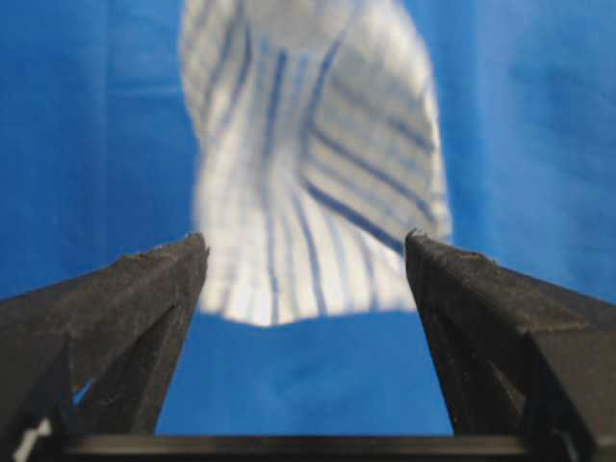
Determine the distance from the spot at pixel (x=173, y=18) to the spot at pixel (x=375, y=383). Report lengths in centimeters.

About 33.6 centimeters.

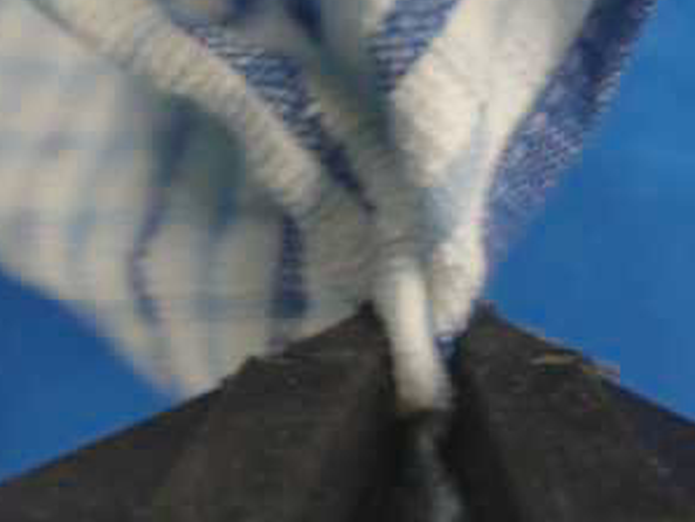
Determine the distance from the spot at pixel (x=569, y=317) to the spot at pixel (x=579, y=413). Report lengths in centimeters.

About 18.1 centimeters.

